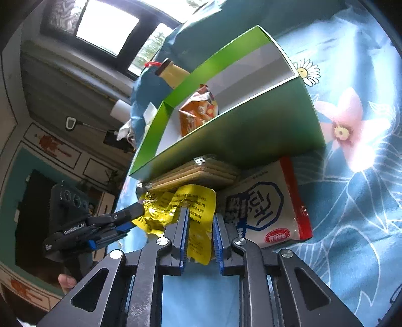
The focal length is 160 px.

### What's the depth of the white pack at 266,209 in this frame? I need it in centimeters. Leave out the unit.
10.8

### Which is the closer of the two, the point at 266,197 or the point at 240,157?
point at 266,197

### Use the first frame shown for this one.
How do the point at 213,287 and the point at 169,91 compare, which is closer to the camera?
point at 213,287

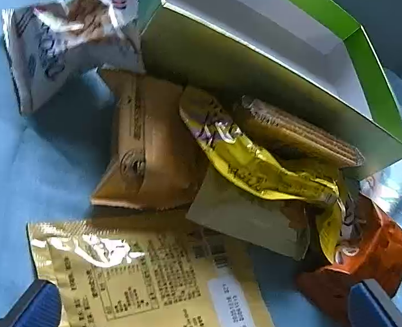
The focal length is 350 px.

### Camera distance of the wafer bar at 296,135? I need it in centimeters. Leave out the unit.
22.6

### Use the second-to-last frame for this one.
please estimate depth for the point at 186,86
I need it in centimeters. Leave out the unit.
28.8

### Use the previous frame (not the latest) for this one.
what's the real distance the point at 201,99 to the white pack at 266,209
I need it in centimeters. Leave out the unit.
14.7

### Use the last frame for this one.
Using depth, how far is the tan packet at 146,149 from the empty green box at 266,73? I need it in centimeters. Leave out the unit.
9.3

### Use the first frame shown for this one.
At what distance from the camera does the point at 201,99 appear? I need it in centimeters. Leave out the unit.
18.1

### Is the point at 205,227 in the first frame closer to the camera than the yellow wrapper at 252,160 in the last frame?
yes

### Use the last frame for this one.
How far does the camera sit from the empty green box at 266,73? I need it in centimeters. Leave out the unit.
21.6

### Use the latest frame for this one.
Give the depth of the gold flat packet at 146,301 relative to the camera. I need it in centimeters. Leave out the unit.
15.8

